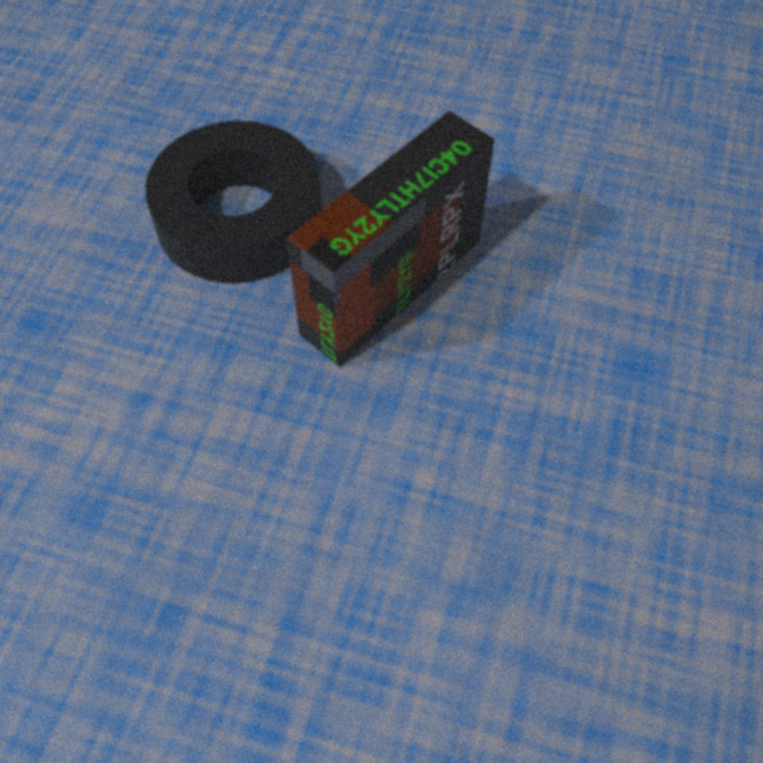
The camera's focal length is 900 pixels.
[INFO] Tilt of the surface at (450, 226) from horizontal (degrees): 90
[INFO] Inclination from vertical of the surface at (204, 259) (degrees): 0
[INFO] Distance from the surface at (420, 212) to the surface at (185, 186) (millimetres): 93
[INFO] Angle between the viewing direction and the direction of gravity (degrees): 31
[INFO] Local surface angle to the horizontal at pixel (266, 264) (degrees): 90
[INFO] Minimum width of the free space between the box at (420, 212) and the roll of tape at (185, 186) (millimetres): 24
